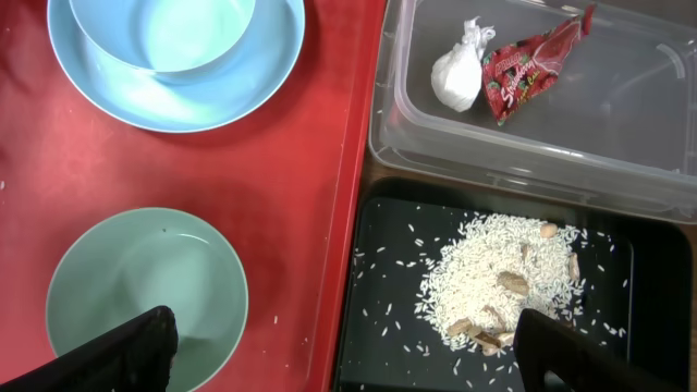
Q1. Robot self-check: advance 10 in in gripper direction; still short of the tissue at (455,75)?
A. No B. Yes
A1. A

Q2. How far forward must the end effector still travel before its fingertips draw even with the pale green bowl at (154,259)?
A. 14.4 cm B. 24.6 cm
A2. A

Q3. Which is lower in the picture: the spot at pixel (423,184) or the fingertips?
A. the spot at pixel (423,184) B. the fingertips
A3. B

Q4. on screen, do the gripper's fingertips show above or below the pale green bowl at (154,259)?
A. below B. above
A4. A

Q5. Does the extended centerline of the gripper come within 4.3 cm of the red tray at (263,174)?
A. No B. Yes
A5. A

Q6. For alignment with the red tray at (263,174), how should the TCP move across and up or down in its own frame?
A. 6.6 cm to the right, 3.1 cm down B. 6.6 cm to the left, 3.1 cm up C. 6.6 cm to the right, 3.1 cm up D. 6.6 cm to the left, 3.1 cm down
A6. D

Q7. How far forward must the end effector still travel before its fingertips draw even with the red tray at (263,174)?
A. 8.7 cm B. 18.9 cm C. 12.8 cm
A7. B

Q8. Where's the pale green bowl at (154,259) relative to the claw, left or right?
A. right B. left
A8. B

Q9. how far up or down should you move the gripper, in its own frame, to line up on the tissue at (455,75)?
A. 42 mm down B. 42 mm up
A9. B

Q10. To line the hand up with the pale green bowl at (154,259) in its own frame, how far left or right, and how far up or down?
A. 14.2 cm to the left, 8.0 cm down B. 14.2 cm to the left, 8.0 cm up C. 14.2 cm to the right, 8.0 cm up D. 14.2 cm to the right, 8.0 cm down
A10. A

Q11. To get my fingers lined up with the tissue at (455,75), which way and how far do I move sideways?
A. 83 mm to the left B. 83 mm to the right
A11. B

